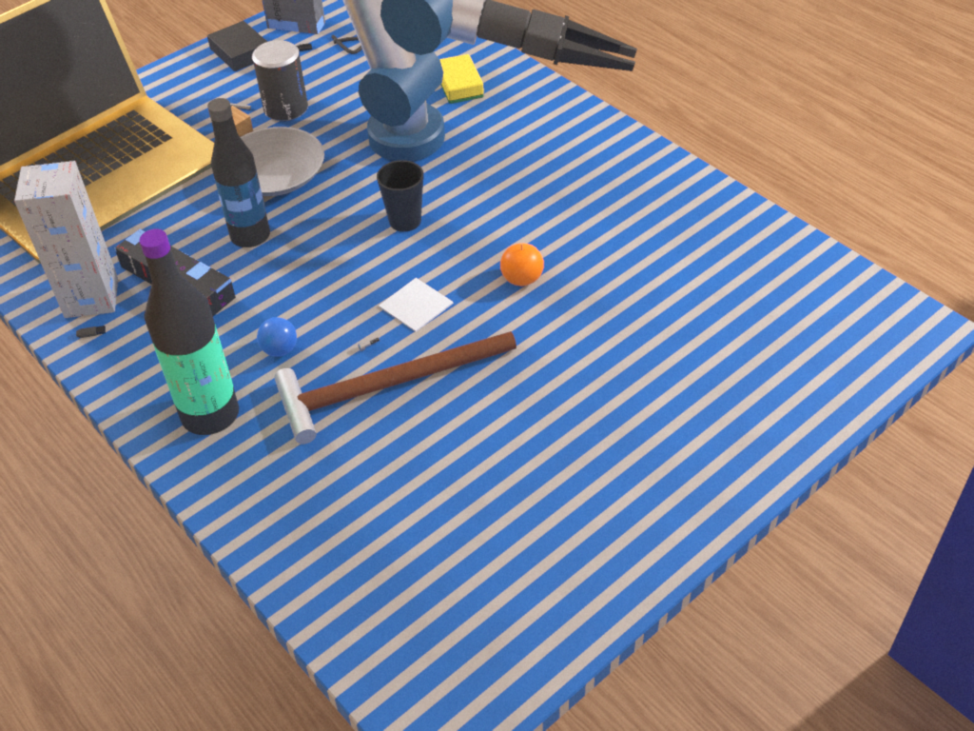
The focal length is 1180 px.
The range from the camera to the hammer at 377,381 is 1.52m.
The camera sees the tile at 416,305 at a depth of 1.64m.
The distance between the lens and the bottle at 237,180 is 1.64m.
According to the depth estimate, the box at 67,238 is 1.54m from the camera.
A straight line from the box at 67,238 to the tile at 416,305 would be 0.47m long.
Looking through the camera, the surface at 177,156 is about 1.86m away.
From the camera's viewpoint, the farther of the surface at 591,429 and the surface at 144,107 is the surface at 144,107.
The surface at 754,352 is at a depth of 1.56m.
